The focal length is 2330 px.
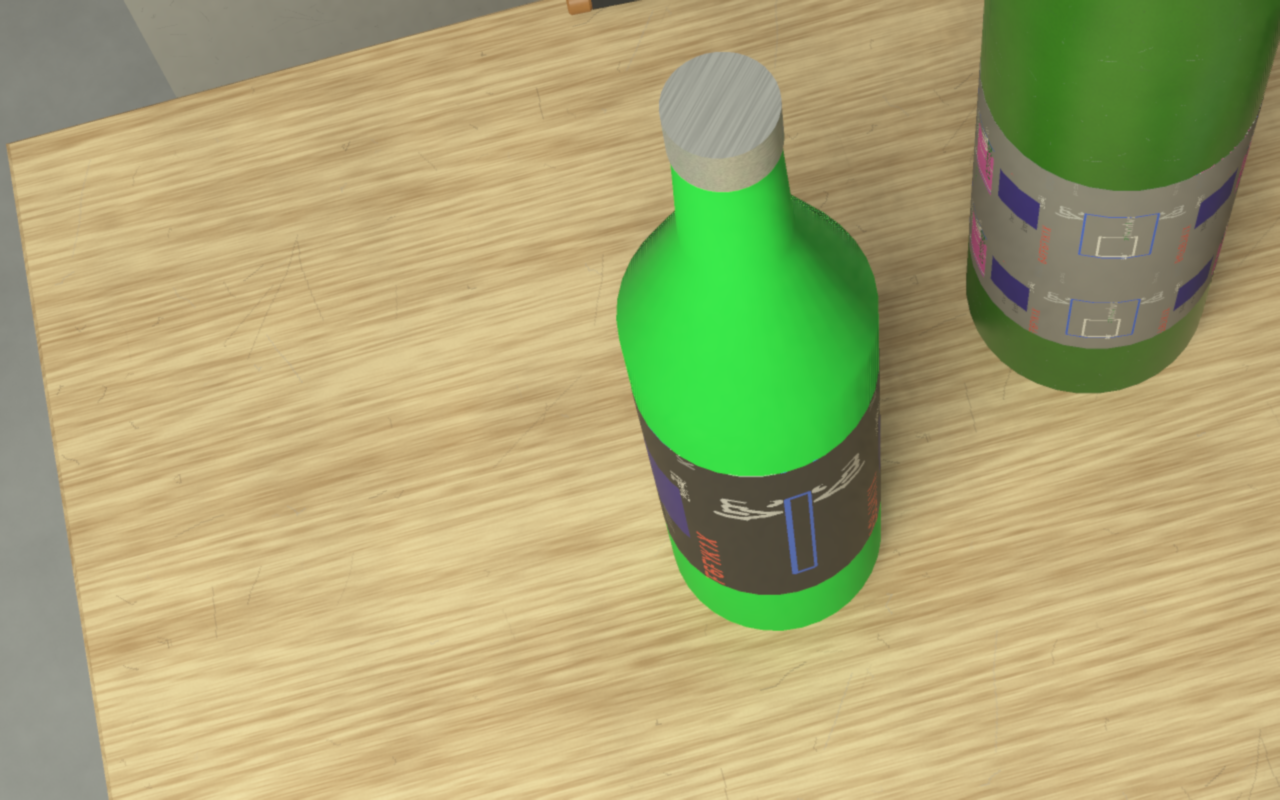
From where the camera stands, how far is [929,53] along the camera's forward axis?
0.915 m

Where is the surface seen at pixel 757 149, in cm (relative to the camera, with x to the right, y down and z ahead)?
(2.8, -6.1, 56.3)

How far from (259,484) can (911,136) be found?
283 mm

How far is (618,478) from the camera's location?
0.857 metres

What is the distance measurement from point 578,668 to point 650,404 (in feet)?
0.598

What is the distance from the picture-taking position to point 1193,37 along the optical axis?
25.03 inches

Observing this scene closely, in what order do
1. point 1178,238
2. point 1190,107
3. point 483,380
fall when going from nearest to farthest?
point 1190,107
point 1178,238
point 483,380

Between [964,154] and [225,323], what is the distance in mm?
292

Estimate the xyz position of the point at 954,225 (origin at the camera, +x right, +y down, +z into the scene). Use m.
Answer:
(0.119, -0.066, 0.884)

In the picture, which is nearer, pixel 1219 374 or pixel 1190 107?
pixel 1190 107

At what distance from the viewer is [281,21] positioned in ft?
4.742

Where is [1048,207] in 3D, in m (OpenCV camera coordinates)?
(0.129, -0.061, 0.734)

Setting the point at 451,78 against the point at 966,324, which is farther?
the point at 451,78

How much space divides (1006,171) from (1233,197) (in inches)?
3.20

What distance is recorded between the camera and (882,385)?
33.89 inches

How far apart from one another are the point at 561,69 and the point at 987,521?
25.2 cm

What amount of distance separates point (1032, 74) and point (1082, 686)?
0.783ft

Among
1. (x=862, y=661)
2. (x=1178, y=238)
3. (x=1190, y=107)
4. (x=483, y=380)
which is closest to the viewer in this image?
(x=1190, y=107)

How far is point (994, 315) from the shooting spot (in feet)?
2.737

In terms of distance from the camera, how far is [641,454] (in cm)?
85.9

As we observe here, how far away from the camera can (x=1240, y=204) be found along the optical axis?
0.876 metres

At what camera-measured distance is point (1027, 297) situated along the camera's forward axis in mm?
798

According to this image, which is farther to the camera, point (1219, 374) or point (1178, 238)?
point (1219, 374)
